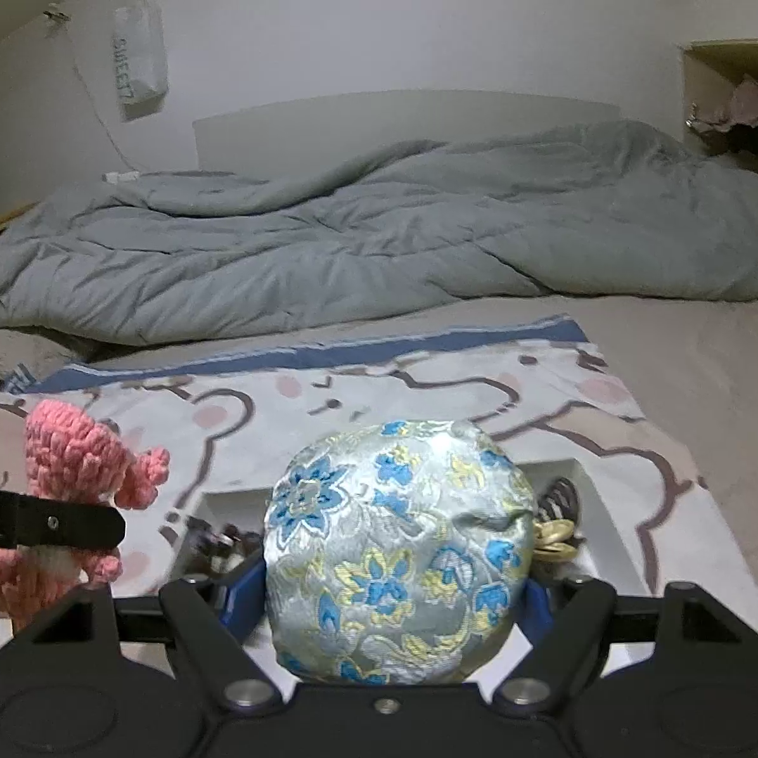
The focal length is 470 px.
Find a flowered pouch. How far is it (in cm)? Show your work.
Pixel: (400, 527)
Endpoints: (265, 552), (531, 552)
Span in pixels = 531 - 265 = 266 px
Actual span: about 6.5 cm
Depth = focal length * actual span / span in pixels = 470 * 6.5 / 266 = 11.5 cm
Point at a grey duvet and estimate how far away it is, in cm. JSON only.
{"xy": [601, 207], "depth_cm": 81.4}
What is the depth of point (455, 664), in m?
0.101
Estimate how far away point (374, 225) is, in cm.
82.1
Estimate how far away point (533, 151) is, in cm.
88.7
